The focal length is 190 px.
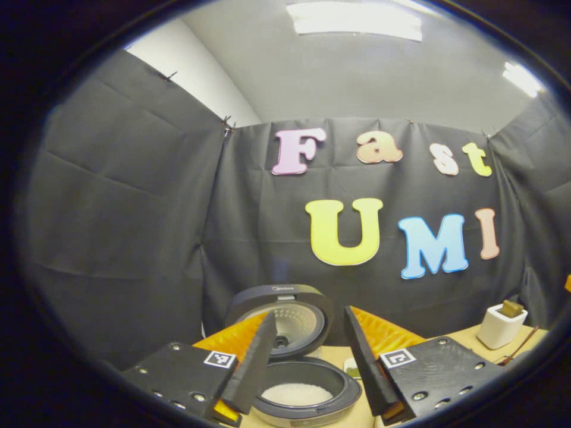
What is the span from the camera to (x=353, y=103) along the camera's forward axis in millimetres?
2157

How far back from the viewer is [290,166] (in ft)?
3.231

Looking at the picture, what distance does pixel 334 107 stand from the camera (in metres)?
2.341

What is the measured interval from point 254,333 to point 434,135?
4.597 ft

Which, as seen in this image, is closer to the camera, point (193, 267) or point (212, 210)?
point (193, 267)

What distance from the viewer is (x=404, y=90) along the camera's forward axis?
1.590 meters

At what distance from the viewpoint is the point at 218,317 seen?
792mm

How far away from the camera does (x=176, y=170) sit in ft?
2.686

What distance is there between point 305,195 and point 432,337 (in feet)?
3.442

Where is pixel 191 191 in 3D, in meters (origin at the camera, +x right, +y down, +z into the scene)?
(-0.496, -0.134, 0.900)

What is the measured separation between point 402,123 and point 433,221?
772 mm

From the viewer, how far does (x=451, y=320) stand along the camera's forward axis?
0.497 metres

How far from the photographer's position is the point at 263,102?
2464mm

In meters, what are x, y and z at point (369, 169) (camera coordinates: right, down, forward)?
(0.423, -0.264, 0.872)

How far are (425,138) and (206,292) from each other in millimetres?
1604

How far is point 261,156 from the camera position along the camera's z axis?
3.468ft

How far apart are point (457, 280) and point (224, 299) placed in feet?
3.727

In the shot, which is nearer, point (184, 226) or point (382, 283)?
point (382, 283)

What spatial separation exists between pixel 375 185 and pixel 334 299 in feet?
2.061

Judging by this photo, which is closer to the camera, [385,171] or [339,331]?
[339,331]

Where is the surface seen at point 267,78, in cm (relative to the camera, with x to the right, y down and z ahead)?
(-32.6, -205.2, 192.7)
